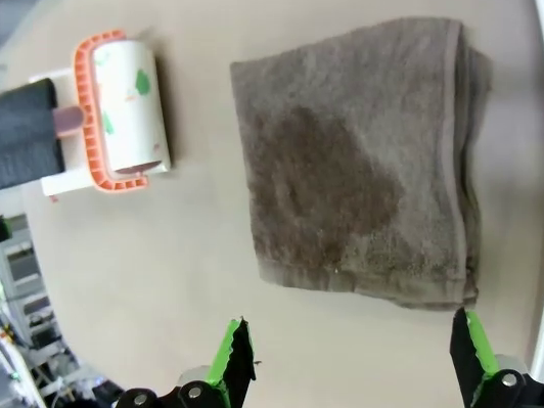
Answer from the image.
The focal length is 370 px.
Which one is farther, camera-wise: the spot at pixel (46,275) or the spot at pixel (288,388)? the spot at pixel (46,275)
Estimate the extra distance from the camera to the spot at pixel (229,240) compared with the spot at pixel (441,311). roughly 8.8 cm
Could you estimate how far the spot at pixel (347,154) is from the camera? roughly 21.0 cm
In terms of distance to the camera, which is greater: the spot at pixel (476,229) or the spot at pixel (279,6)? the spot at pixel (279,6)
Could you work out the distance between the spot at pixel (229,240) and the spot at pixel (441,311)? roughly 17.0 cm
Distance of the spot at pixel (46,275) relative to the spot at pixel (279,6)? roughly 62.6 cm
